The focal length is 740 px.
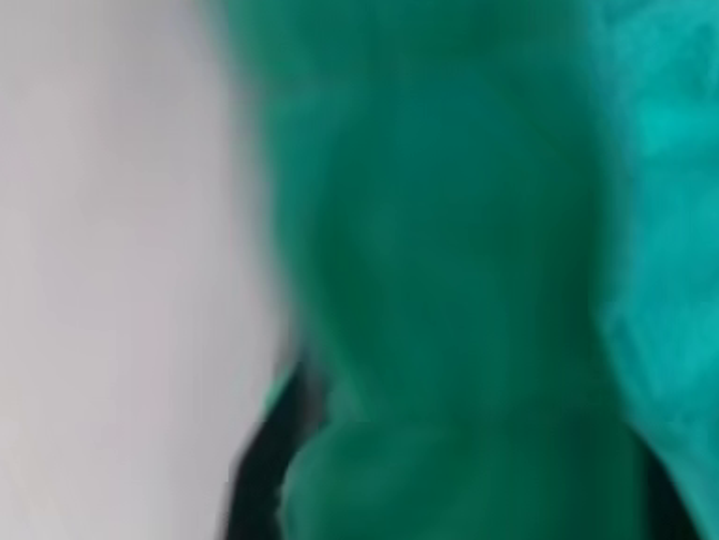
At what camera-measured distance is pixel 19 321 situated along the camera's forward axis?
0.243 meters

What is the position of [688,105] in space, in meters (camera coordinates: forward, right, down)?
(0.209, 0.093, -0.047)

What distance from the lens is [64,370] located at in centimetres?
23.7

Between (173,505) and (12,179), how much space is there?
0.412 ft

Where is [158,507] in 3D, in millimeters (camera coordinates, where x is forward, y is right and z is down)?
(224, -63, 74)

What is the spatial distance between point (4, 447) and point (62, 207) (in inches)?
3.22

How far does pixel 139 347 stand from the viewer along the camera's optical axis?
0.234 metres

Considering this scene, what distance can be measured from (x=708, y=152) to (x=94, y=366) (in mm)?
197

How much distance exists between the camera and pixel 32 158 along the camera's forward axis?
0.252 meters

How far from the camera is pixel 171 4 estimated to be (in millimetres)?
251

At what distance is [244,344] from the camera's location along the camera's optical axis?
0.227m

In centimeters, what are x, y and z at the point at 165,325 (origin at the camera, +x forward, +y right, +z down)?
(23.3, -6.2, 1.8)

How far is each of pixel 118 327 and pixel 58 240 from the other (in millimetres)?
38

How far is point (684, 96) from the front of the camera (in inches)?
8.26

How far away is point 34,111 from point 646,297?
0.210 m

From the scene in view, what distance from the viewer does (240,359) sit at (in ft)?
0.745

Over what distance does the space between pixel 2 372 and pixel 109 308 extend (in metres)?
0.043

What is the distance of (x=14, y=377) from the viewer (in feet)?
0.787
